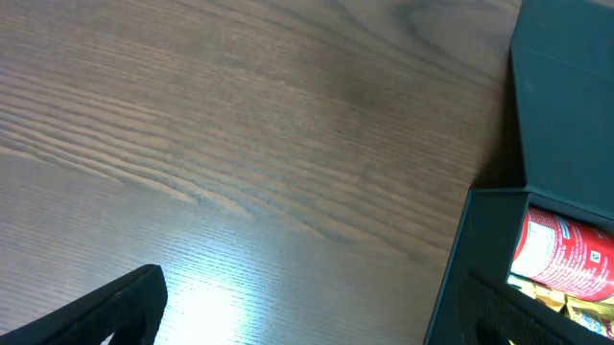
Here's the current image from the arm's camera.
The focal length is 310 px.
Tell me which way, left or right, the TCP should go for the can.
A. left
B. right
B
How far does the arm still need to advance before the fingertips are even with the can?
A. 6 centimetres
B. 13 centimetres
B
